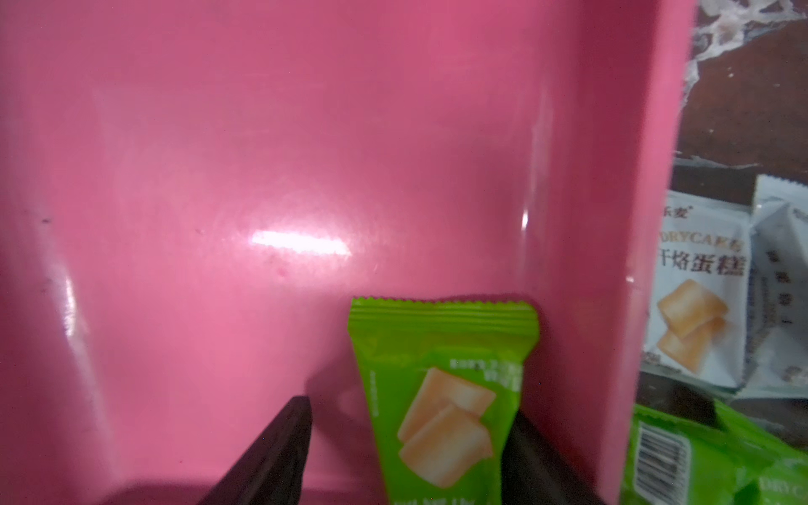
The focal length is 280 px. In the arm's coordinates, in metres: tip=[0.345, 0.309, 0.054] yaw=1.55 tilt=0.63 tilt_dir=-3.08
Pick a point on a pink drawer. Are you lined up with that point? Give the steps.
Pink drawer: pixel (306, 174)
Going straight down, the gripper lands at: (398, 410)
Gap right in the picture ≈ -0.025 m
Gap up in the picture ≈ 0.066 m
Picture right, in the arm's axes = (cos(yaw), sin(yaw)) = (cos(1.55), sin(1.55)) = (0.021, 1.000)
Picture up, in the arm's axes = (-sin(yaw), cos(yaw)) = (-1.000, 0.021)
Move = gap right * picture right + gap up * picture up = -0.025 * (0.021, 1.000) + 0.066 * (-1.000, 0.021) = (-0.067, -0.024) m
Target = tip + move = (0.345, 0.309) + (-0.067, -0.024) = (0.278, 0.285) m
Distance to move = sqrt((-0.067)^2 + (-0.024)^2) = 0.071 m
Lined up (within 0.02 m)? 0.071 >= 0.02, so no
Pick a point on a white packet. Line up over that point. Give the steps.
White packet: pixel (695, 296)
Going straight down, the gripper lands at: (398, 410)
Gap right in the picture ≈ 0.115 m
Gap up in the picture ≈ 0.035 m
Picture right, in the arm's axes = (cos(yaw), sin(yaw)) = (cos(1.55), sin(1.55)) = (0.021, 1.000)
Picture up, in the arm's axes = (-sin(yaw), cos(yaw)) = (-1.000, 0.021)
Move = gap right * picture right + gap up * picture up = 0.115 * (0.021, 1.000) + 0.035 * (-1.000, 0.021) = (-0.033, 0.116) m
Target = tip + move = (0.345, 0.309) + (-0.033, 0.116) = (0.312, 0.425) m
Distance to move = sqrt((-0.033)^2 + 0.116^2) = 0.121 m
Already lined up (within 0.02 m)? 0.121 >= 0.02, so no
